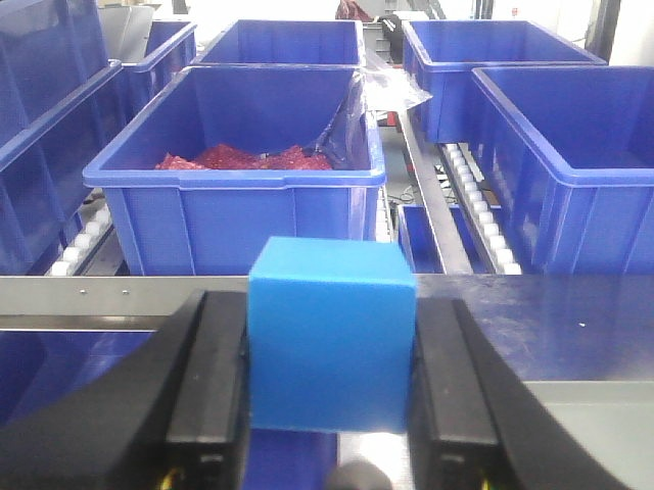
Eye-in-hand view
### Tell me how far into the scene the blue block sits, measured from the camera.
about 104 mm

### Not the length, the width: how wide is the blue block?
about 34 mm

